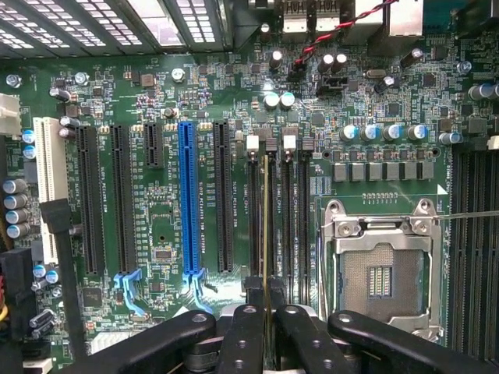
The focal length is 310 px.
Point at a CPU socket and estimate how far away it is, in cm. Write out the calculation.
Pixel: (380, 273)
Endpoints: (321, 270), (441, 269)
Apparent size = √((441 - 321)² + (270 - 269)²) = 120 px
Actual size ≈ 7.5 cm
Distance = focal length · actual size / apparent size = 310 · 7.5 / 120 = 19.4 cm
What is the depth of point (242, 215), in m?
0.190
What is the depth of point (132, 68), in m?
0.184
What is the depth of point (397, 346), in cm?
8.5
